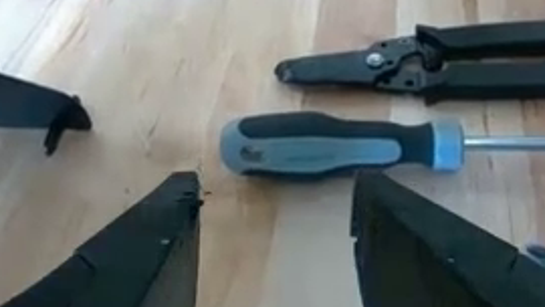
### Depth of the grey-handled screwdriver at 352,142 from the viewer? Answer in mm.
It's roughly 275 mm from the lens.

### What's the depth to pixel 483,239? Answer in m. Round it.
Pixel 483,239 sits about 0.08 m away.

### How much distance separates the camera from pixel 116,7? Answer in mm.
About 412 mm from the camera.

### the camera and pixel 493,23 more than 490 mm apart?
No.

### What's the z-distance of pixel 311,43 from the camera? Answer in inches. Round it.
About 14 in from the camera.

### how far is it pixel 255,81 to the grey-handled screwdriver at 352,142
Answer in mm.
About 86 mm, straight-line.

